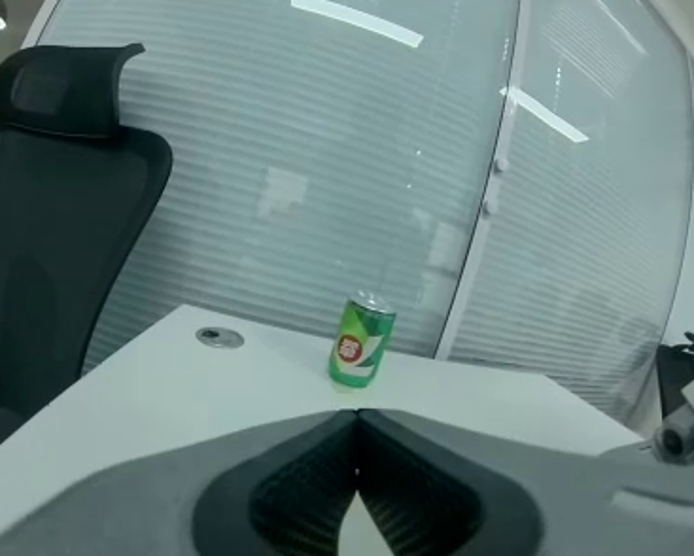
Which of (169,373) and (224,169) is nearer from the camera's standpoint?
(169,373)

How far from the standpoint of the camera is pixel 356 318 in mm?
335

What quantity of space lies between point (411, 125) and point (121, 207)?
0.514 meters

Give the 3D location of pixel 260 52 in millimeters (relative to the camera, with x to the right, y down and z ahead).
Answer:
(-168, -427, 446)

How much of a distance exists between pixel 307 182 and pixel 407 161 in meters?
0.198

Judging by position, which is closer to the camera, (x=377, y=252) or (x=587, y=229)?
(x=377, y=252)

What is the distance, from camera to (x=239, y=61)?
44.4 centimetres

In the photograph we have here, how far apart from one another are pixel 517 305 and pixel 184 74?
866mm

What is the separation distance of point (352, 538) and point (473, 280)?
0.526m

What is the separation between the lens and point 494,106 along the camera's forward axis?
1.728 ft

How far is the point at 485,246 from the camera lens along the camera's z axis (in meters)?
0.574

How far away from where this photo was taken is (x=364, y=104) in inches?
19.42

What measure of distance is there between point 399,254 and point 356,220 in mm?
110

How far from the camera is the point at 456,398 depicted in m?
0.389

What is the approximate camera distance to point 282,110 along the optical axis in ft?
1.560

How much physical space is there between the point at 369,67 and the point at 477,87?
0.241 m

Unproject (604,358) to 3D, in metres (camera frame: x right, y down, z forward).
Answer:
(0.841, 0.268, 0.720)

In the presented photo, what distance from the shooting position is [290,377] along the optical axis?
1.103ft

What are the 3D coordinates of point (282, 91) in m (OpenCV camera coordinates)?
(-0.122, -0.345, 0.468)

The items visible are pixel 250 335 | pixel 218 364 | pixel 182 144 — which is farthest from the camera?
pixel 182 144

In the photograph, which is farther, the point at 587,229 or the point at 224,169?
the point at 587,229

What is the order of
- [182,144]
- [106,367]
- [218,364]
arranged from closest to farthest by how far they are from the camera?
[106,367]
[218,364]
[182,144]

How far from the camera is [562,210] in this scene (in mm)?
594
